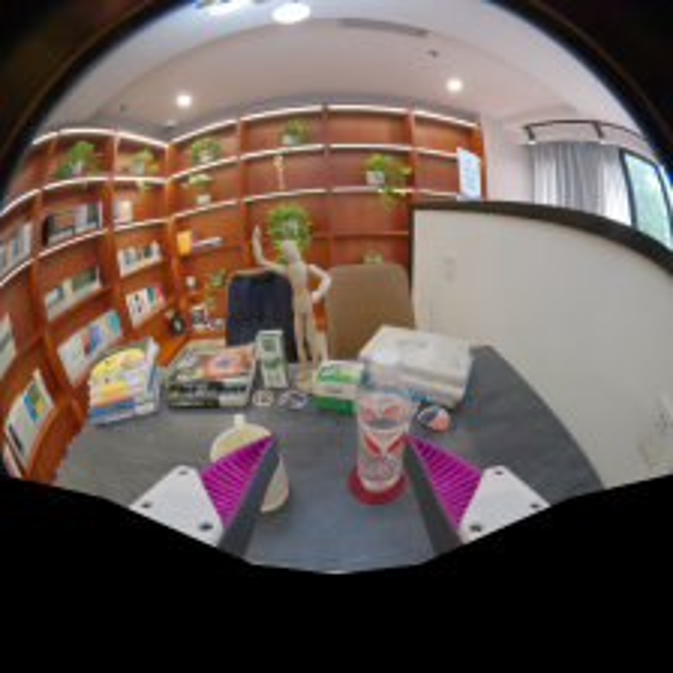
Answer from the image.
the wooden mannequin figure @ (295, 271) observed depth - 0.477 meters
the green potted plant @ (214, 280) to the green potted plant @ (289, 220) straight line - 0.934 meters
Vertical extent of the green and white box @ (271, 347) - 0.131 meters
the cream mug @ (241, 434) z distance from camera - 0.334 meters
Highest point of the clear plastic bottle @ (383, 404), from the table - 0.228 meters
